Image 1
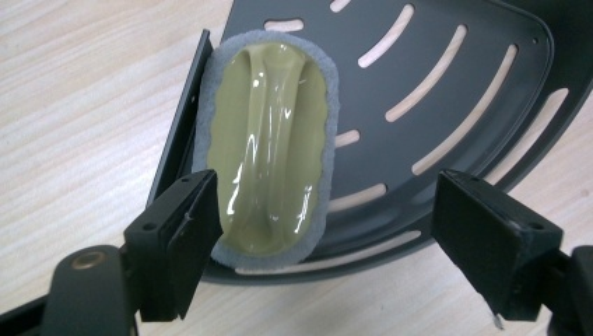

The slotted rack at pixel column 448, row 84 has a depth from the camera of 0.209 metres.
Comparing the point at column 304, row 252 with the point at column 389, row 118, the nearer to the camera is the point at column 304, row 252.
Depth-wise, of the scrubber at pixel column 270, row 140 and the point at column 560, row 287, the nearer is the point at column 560, row 287.
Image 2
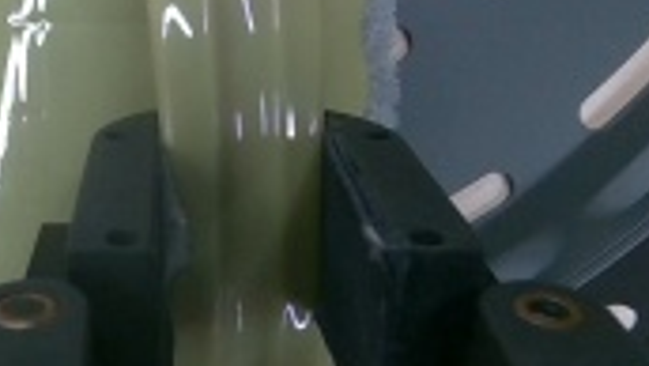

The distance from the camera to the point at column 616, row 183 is 0.200 metres.
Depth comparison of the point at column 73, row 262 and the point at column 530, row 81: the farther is the point at column 530, row 81.
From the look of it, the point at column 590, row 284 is 0.199 metres from the camera.
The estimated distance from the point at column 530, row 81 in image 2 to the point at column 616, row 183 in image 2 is 0.031 metres.
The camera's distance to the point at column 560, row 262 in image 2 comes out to 0.199 metres.
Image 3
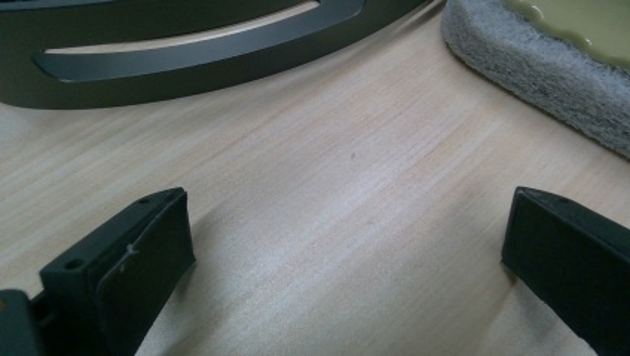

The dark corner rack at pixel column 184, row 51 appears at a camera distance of 0.118 metres.
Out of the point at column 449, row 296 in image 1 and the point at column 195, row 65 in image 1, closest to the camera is the point at column 195, row 65 in image 1.
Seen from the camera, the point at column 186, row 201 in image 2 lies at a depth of 0.096 metres.
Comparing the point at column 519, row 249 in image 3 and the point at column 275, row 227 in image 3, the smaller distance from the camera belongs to the point at column 519, row 249 in image 3.
